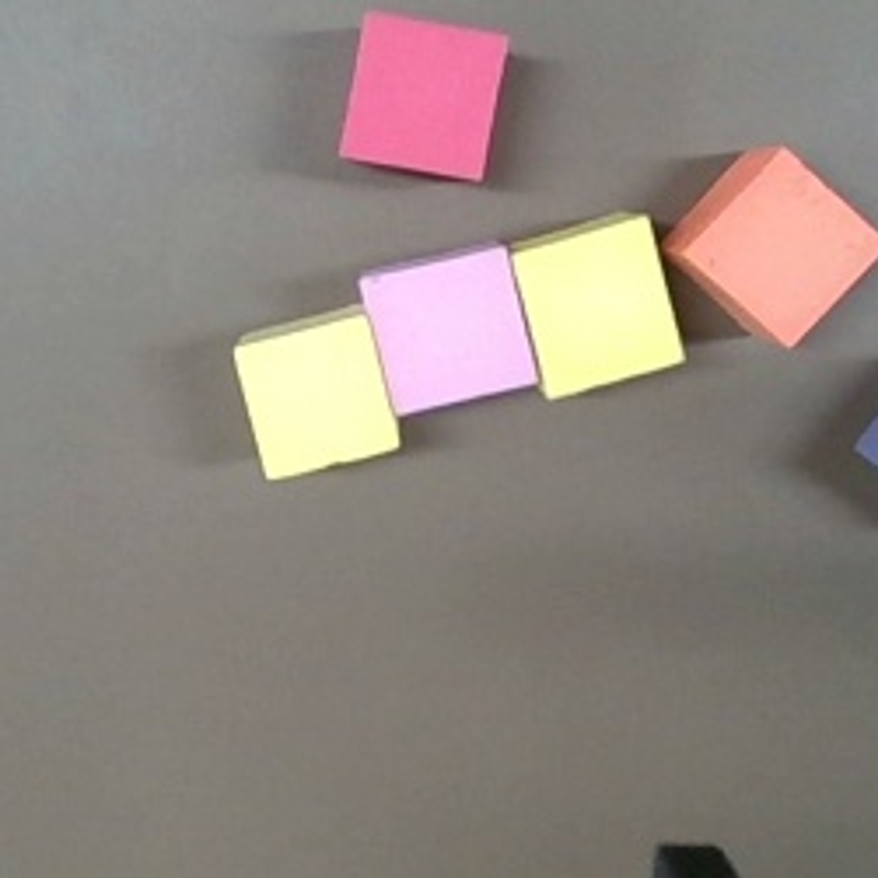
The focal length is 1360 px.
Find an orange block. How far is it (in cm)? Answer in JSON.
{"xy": [774, 246], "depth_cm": 56.5}
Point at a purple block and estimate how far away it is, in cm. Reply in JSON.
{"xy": [449, 316], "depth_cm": 57.1}
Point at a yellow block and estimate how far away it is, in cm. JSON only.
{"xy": [316, 397], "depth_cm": 57.4}
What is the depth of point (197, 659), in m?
0.657
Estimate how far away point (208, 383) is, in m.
0.637
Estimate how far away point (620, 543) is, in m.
0.645
